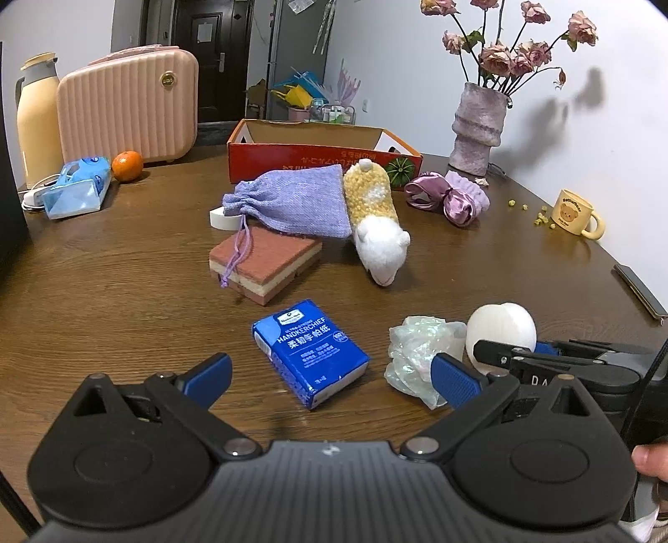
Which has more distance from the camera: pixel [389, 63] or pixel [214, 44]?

pixel [214, 44]

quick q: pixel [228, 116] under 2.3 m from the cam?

no

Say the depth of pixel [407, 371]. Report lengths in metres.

0.20 m

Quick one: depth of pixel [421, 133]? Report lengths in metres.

1.32 m

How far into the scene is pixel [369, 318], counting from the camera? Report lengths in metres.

0.28 m

